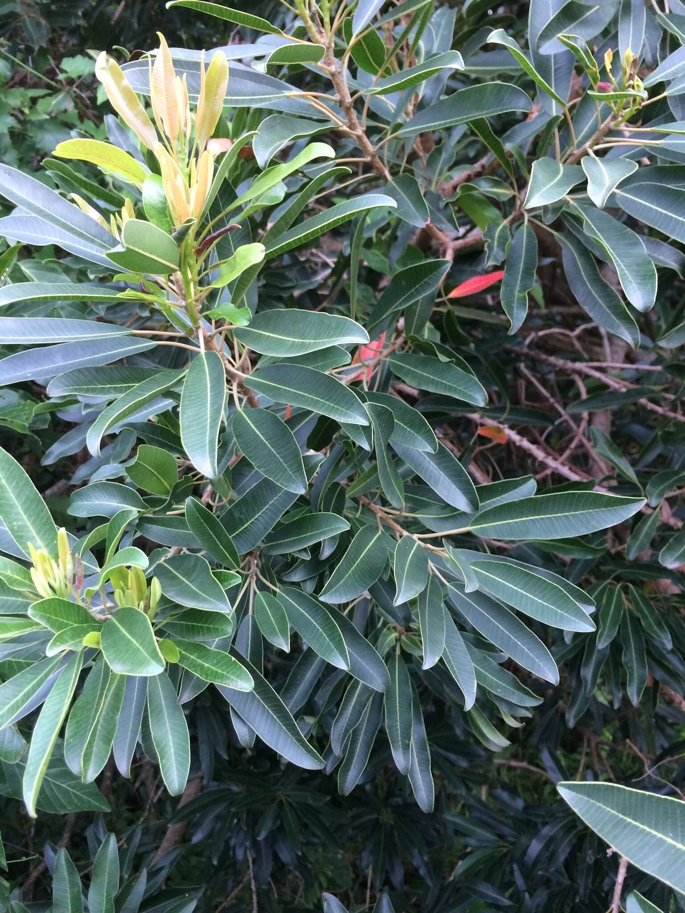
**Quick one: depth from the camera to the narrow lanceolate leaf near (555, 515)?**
approximately 0.617 m

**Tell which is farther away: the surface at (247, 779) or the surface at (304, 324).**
the surface at (247, 779)

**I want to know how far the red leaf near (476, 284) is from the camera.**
approximately 0.762 m

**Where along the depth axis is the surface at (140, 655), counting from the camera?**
approximately 0.488 m

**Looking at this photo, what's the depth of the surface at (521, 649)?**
approximately 0.627 m

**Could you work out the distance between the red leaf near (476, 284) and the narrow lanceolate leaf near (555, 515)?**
approximately 0.236 m

